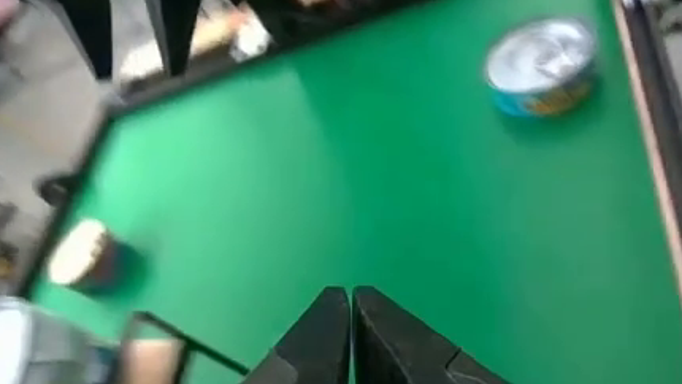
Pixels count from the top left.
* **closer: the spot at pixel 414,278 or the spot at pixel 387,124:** The spot at pixel 414,278.
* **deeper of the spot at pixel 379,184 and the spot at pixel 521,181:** The spot at pixel 379,184.
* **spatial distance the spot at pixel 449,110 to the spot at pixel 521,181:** 4.3 inches.
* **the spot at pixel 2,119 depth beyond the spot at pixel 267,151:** 130.6 inches.
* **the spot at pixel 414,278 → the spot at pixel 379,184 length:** 4.1 inches.
